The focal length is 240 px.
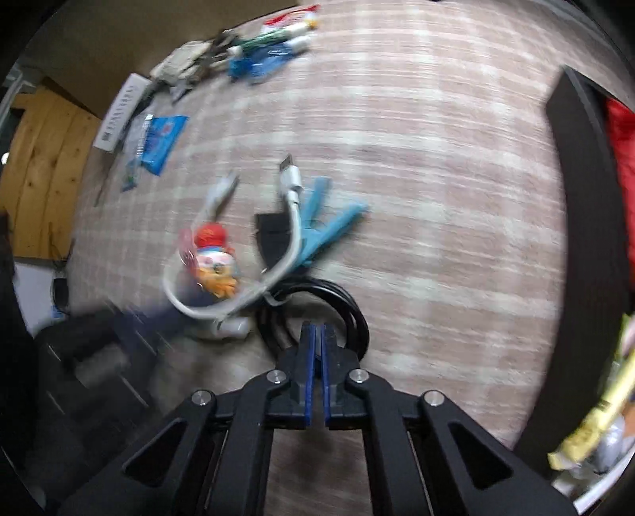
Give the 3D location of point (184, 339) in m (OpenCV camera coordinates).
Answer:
(-0.116, 0.066, 0.185)

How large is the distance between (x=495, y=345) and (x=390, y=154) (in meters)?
0.130

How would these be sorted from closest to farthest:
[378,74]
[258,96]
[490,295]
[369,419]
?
[369,419]
[490,295]
[378,74]
[258,96]

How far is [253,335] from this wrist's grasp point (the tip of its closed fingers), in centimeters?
5.4

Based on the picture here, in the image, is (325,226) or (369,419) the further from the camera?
(325,226)

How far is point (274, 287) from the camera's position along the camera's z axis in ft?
0.438

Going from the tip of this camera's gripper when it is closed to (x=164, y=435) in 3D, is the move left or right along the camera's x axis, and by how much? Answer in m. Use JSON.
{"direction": "left", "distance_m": 0.044}

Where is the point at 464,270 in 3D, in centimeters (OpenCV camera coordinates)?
(8.1, 0.3, 11.6)

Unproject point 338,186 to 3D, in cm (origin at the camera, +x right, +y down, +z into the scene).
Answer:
(1.3, -4.8, 14.5)

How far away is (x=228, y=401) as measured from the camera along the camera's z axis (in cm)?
6.5

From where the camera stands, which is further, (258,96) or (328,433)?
(258,96)

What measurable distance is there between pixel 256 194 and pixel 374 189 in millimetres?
83

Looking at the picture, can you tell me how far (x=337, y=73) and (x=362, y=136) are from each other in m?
0.072

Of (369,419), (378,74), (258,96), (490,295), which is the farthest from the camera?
(258,96)

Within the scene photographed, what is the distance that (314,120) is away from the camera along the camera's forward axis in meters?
0.154

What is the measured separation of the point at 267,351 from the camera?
0.153 metres

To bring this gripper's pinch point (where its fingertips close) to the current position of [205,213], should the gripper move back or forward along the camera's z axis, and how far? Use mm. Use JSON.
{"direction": "forward", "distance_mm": 50}

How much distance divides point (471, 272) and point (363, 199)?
0.075 meters

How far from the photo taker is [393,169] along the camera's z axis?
133 mm

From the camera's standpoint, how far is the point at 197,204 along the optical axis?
0.619 ft

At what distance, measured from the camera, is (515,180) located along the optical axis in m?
0.105

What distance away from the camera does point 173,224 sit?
7.86 inches

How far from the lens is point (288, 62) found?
6.69 inches

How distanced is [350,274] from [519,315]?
106mm

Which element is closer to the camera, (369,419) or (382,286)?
(369,419)

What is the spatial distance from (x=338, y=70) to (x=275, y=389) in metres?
0.215

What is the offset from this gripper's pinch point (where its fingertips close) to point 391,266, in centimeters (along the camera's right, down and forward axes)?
(4.0, -3.5, 0.2)
